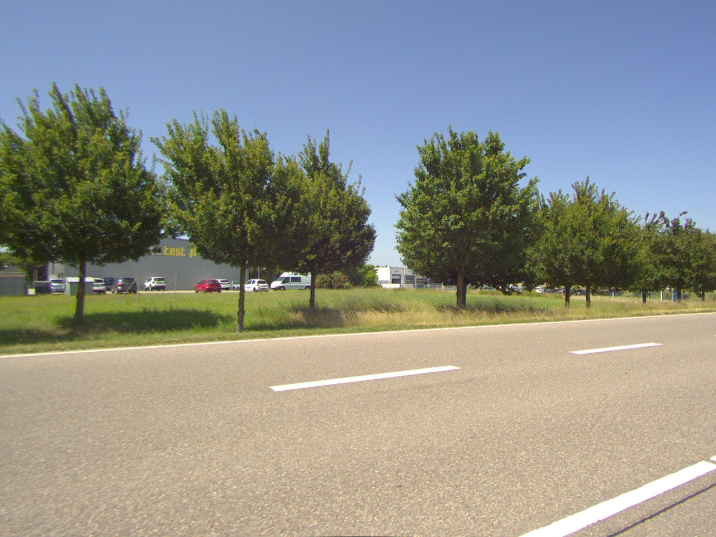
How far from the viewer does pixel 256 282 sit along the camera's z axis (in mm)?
48935

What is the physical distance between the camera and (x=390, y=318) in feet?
46.4

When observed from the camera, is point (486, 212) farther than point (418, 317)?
Yes

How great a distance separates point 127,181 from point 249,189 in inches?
229

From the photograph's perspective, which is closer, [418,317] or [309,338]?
[309,338]

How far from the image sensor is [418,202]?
18979 mm

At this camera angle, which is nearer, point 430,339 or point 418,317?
point 430,339

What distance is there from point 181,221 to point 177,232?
202 cm

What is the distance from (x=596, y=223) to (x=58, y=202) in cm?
2377

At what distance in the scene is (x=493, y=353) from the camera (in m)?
7.88

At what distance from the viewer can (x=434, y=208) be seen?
1771 centimetres

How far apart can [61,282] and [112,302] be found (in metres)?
21.5

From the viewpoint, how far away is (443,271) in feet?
81.9

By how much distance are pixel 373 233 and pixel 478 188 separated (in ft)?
18.8

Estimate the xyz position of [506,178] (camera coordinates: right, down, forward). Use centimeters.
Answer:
(600, -350, 1779)

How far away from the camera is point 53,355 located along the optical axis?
7102mm

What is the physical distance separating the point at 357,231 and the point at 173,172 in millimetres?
8847

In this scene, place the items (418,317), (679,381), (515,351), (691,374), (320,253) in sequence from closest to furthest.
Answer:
(679,381) → (691,374) → (515,351) → (418,317) → (320,253)

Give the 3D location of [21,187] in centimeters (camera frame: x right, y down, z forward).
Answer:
(-1131, -263, 1490)

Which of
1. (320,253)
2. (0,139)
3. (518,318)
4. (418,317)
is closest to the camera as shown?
(418,317)

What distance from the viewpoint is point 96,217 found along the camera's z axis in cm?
1570

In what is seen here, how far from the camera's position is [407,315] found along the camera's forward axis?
14839mm

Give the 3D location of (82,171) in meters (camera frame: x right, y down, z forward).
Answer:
(-9.57, -3.24, 15.41)
